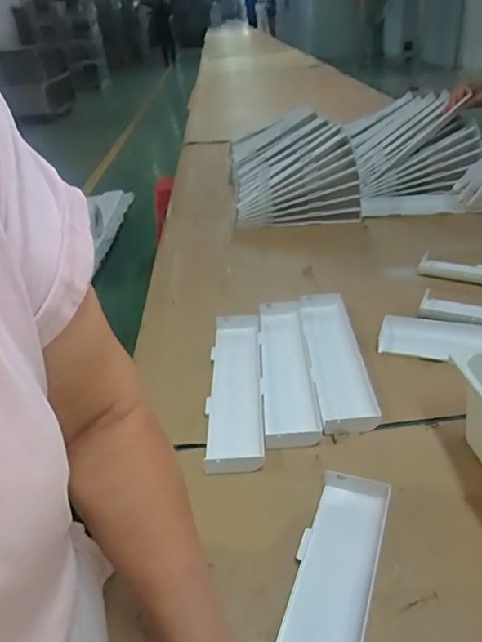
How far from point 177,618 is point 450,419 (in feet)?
1.455

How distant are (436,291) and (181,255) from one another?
58.3cm

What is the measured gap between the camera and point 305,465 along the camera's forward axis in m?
0.599

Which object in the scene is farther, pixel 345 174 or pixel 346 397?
pixel 345 174

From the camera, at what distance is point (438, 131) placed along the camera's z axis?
1.276 meters

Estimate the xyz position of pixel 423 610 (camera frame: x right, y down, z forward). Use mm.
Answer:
(169, 268, 432)

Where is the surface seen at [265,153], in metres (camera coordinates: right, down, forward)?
(0.081, -0.543, 1.590)

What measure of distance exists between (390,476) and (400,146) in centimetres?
106.9

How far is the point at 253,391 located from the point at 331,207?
27.30 inches

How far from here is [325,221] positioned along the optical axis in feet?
4.040

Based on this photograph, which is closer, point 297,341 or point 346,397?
point 346,397

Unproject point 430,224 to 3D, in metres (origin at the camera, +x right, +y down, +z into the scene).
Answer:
(0.476, -0.243, 1.198)

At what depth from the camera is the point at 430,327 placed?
78.7 cm

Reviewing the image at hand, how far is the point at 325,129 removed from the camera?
1.376 m

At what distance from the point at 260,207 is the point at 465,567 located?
3.195ft

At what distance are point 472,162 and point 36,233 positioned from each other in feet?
4.044

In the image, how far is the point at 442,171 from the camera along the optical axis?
1258mm

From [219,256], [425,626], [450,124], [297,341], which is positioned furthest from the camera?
[450,124]

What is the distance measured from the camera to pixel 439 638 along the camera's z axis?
1.352ft

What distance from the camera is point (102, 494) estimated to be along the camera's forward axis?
0.334 meters

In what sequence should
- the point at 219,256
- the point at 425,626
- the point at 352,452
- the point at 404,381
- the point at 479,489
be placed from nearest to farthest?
the point at 425,626 < the point at 479,489 < the point at 352,452 < the point at 404,381 < the point at 219,256

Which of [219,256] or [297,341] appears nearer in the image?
[297,341]

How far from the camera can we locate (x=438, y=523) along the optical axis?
0.505m
